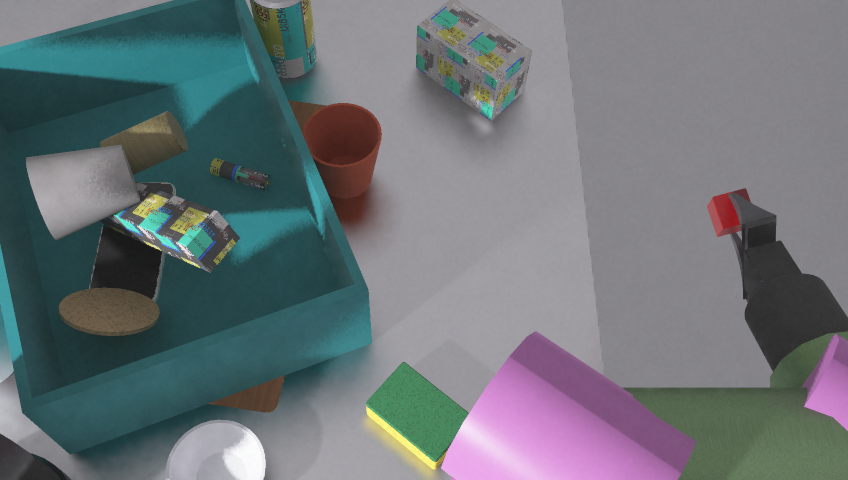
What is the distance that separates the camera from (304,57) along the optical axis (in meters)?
1.02

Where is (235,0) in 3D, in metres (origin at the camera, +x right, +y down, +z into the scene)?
(-0.203, -0.257, 0.948)

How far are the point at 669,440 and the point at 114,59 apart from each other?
73.3cm

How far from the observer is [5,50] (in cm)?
90.2

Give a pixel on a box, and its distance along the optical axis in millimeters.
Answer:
[472, 58], 975 millimeters

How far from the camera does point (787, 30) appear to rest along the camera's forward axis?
7.409 feet

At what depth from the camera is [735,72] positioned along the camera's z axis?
2184 mm

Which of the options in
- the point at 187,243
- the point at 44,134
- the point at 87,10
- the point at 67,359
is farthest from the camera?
the point at 87,10

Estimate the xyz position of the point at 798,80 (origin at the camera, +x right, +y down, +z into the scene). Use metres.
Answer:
(0.925, -0.394, 2.177)

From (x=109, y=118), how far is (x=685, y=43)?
1.63 m

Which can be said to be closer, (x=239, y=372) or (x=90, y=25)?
(x=239, y=372)

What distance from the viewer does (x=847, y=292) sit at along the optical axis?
74.33 inches

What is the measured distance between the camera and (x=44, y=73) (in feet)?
3.10

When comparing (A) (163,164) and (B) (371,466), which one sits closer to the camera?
(B) (371,466)

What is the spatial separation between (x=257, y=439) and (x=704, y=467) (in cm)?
42.0

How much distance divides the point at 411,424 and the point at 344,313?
4.71 inches

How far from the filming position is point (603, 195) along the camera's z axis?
6.545ft

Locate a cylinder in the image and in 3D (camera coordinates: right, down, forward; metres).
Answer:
[150, 142], at (-0.268, -0.095, 0.863)

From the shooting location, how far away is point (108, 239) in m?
0.92
